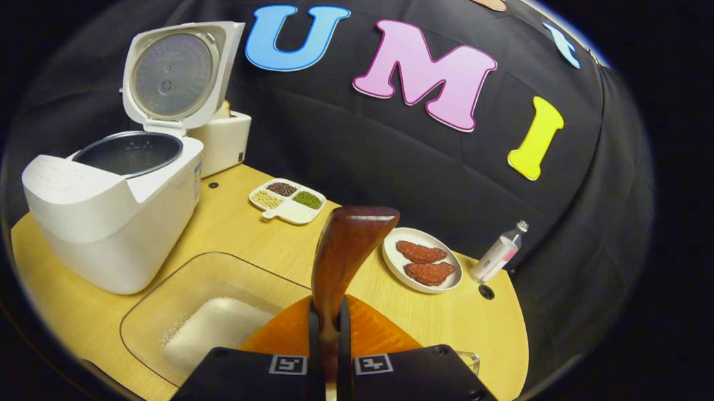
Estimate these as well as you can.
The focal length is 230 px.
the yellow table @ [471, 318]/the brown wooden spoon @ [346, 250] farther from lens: the yellow table
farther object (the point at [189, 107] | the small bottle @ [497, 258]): the small bottle @ [497, 258]
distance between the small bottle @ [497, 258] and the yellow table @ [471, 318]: 16.5 cm
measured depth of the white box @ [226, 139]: 45.5 cm
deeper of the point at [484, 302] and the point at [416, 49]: the point at [416, 49]
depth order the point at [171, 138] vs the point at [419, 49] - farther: the point at [419, 49]
